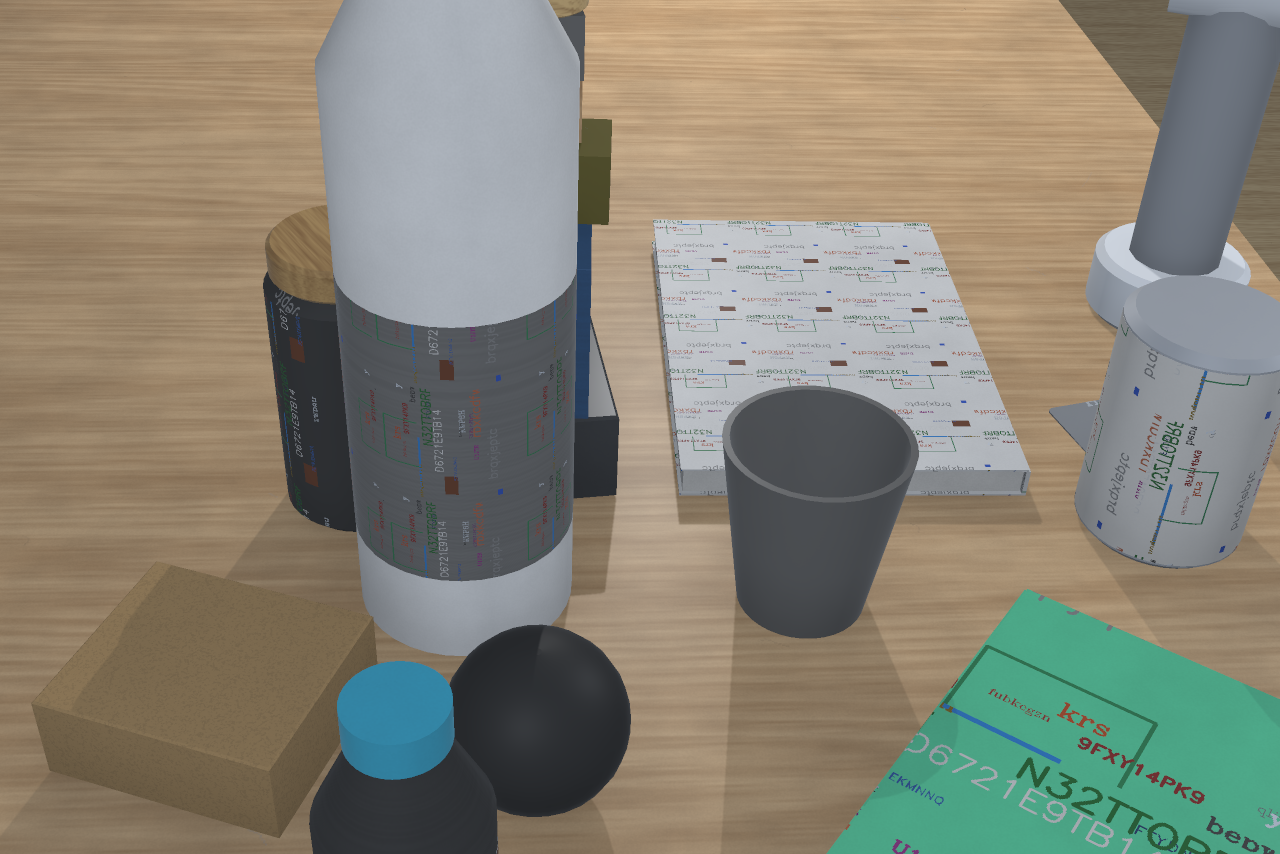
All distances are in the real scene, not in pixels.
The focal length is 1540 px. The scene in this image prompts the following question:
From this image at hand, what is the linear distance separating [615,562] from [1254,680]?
10.47 inches

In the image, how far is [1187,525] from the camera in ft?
2.152

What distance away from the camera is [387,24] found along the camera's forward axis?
0.478m

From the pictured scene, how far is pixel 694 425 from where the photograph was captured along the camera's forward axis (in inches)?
28.46

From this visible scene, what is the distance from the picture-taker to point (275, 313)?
61.4cm

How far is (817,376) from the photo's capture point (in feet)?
2.495

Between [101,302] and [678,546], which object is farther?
[101,302]

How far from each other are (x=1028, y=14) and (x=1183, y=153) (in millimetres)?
474

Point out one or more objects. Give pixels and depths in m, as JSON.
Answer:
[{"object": "can", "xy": [1183, 422], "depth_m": 0.628}, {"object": "ball", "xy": [541, 718], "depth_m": 0.511}]

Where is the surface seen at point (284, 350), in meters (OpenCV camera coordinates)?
(-0.144, -0.031, 0.622)

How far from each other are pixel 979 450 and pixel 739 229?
0.752 feet

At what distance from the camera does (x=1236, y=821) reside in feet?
1.725

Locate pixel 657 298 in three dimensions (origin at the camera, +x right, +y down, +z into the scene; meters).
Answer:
(0.010, -0.070, 0.844)

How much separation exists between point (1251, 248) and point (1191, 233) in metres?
0.139

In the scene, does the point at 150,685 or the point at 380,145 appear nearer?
the point at 380,145

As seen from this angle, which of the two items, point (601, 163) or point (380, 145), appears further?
point (601, 163)

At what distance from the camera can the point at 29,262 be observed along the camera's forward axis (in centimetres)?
84.9

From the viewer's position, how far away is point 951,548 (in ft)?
2.233
